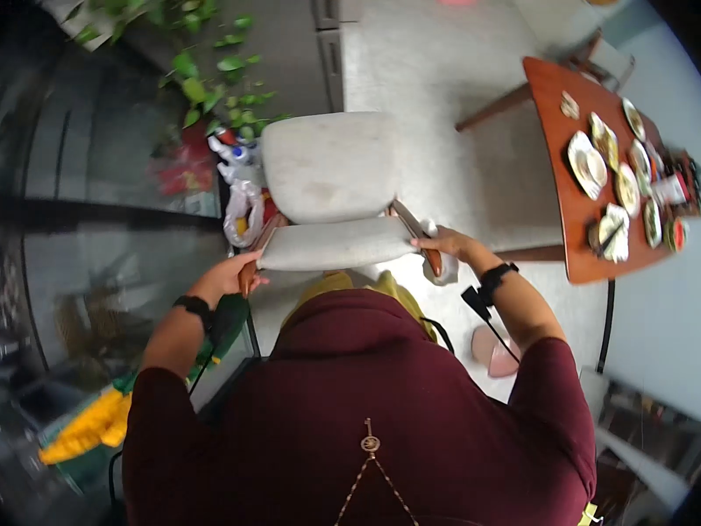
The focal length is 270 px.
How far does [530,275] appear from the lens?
1.45 metres

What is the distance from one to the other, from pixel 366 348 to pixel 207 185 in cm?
126.8

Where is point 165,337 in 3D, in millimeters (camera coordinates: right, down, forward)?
(-258, 101, 299)

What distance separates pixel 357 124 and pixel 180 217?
0.80m

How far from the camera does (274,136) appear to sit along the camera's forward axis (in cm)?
85.3

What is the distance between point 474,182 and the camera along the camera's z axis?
51.37 inches

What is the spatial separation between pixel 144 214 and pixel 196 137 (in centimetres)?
46.9

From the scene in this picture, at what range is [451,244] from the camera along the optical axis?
49.1 cm

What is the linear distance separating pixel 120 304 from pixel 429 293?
1.76m

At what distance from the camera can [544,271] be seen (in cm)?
140.7

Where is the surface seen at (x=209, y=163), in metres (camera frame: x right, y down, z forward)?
(-0.703, -0.510, 1.156)

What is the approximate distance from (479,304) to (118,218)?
1408 mm

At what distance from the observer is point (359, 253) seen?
0.59 meters

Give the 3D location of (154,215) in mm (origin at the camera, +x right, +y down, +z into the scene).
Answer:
(-803, -206, 882)

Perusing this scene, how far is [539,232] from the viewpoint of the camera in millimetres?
1316

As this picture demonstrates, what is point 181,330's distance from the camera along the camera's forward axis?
0.32 m

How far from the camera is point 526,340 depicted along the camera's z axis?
1.073ft
